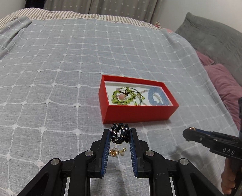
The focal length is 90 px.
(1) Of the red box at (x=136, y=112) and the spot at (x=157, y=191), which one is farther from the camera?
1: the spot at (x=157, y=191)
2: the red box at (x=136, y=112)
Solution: 2
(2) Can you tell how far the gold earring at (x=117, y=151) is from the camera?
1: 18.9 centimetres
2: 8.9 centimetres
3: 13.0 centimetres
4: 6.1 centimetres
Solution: 1
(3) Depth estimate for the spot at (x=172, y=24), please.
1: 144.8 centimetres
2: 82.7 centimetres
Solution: 1
